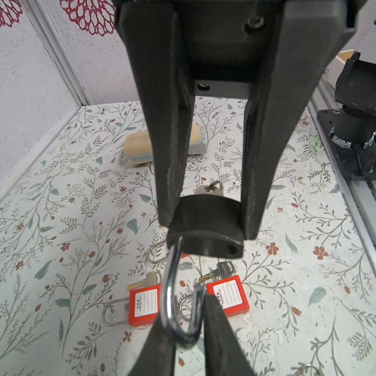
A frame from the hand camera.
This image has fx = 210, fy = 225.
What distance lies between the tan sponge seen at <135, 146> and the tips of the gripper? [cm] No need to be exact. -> 40
